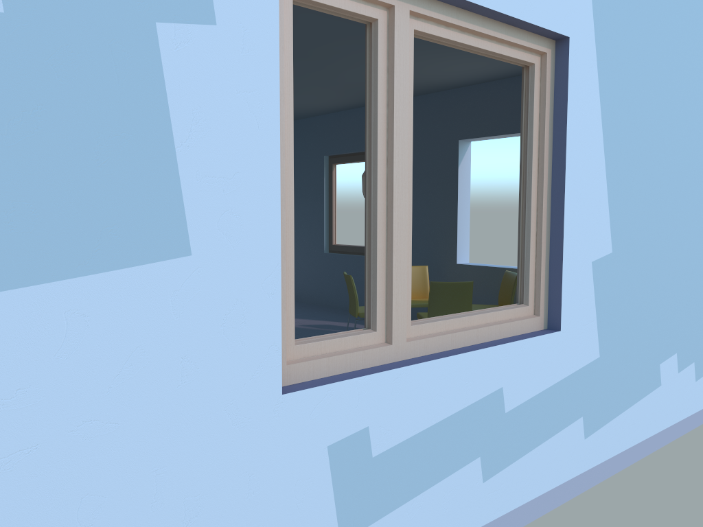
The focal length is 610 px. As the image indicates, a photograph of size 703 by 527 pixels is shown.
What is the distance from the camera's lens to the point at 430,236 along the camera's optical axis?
657cm

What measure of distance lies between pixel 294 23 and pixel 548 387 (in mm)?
2870

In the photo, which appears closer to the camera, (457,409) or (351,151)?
(457,409)

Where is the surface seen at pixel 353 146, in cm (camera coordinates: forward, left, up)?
(744, -3, 143)

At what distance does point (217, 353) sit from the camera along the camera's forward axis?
1593 millimetres

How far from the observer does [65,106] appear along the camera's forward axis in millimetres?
1315

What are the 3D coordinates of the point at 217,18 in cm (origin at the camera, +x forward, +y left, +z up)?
(153, 34, 62)

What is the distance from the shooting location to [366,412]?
76.9 inches

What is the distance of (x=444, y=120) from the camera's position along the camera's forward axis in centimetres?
633

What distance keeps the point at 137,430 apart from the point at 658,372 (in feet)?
9.65

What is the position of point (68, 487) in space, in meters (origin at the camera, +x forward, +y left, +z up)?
(1.37, 0.64, -0.50)

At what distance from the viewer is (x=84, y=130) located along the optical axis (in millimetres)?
1344

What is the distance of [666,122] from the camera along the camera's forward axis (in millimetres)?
3245

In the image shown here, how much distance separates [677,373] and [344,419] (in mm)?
2555

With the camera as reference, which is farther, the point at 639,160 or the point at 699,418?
the point at 699,418

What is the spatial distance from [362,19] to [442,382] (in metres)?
1.27

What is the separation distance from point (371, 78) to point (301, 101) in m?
5.11

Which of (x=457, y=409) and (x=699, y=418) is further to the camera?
(x=699, y=418)

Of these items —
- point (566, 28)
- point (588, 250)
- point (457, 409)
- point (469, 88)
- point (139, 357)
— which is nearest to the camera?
point (139, 357)

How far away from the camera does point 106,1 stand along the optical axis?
1357mm

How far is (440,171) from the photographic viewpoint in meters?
6.41

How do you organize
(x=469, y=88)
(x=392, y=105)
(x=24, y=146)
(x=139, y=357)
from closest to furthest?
(x=24, y=146) < (x=139, y=357) < (x=392, y=105) < (x=469, y=88)

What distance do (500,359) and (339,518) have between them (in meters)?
0.90
